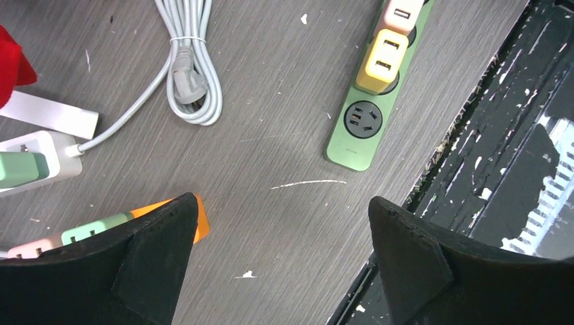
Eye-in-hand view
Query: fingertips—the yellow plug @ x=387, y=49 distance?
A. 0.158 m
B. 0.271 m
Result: A. 0.158 m
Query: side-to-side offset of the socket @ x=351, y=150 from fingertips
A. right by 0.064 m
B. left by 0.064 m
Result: A. right by 0.064 m
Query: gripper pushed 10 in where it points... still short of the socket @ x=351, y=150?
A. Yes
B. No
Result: B. No
